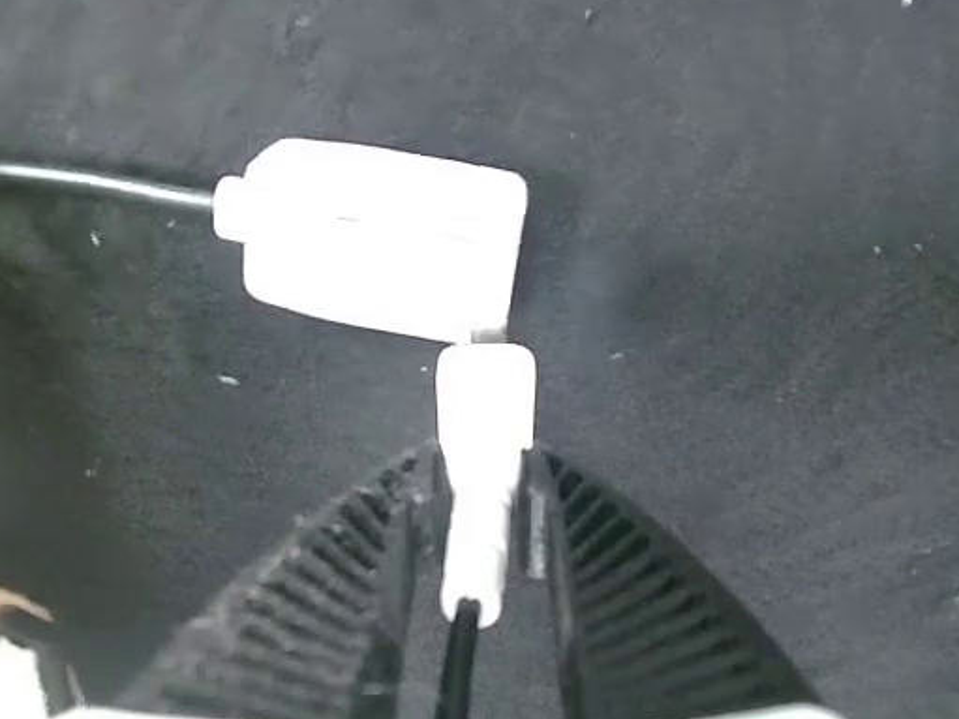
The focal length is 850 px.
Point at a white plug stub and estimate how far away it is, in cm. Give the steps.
Position in the image: (366, 237)
Endpoints: (214, 209), (515, 263)
Apparent span = √((515 − 214)² + (263 − 209)²) = 306 px
Physical span ≈ 5.8 cm
Distance = focal length × physical span ÷ apparent span = 850 × 5.8 ÷ 306 = 16.1 cm
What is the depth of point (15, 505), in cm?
20.7
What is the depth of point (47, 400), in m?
0.192
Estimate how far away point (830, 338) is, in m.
0.178
